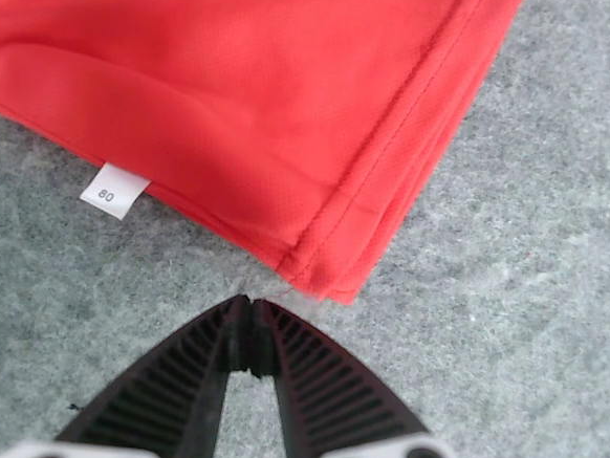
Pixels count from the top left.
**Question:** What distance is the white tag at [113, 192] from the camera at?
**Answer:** Roughly 16.3 cm from the viewpoint.

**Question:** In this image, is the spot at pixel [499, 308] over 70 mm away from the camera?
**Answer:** Yep

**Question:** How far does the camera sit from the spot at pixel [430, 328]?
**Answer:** 17.5 cm or so.

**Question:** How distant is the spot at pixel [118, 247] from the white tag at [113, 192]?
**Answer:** About 2.2 cm.

